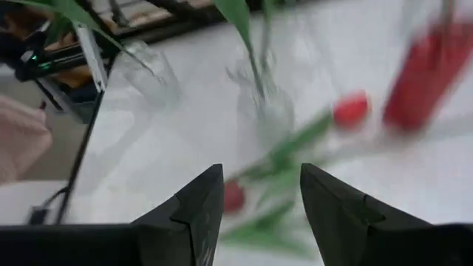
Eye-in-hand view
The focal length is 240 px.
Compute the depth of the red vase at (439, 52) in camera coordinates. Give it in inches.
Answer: 8.0
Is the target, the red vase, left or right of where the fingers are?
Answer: right
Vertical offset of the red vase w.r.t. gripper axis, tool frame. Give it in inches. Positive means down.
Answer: -2.0
